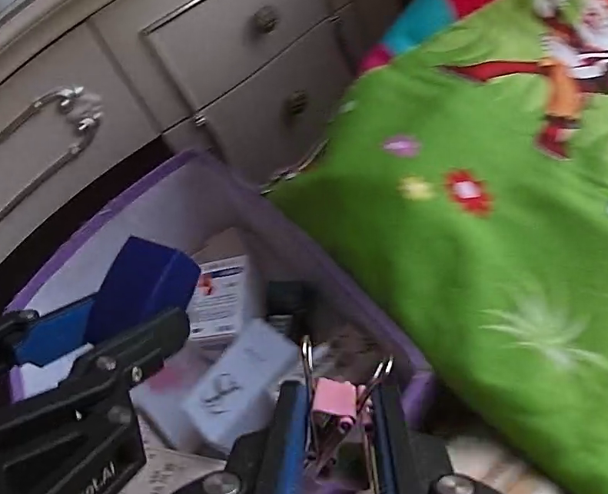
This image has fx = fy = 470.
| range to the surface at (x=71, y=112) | 406 millimetres. |
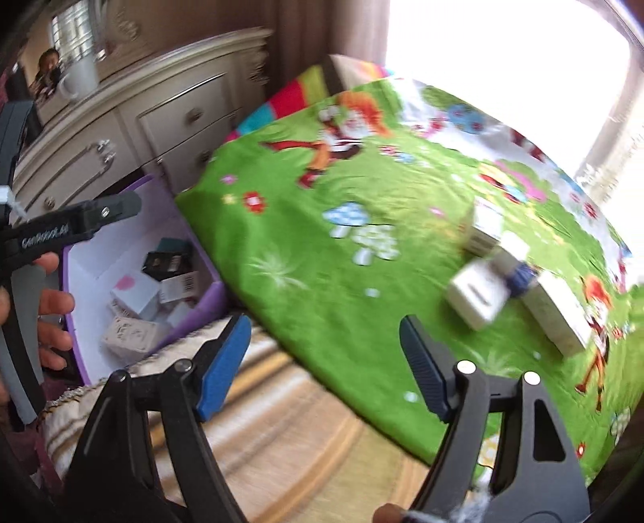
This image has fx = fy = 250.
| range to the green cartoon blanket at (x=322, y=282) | 251 millimetres. |
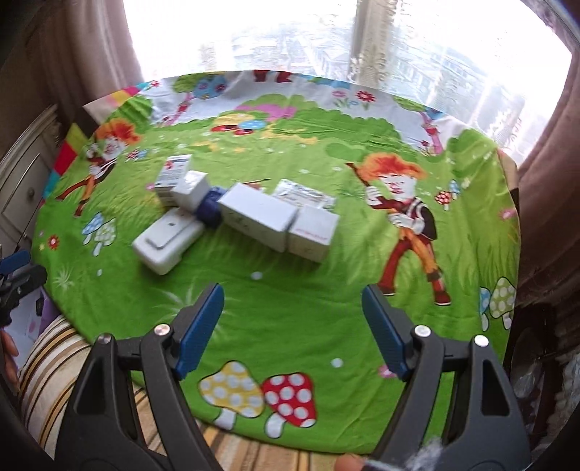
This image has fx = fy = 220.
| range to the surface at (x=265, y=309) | 210 millimetres. |
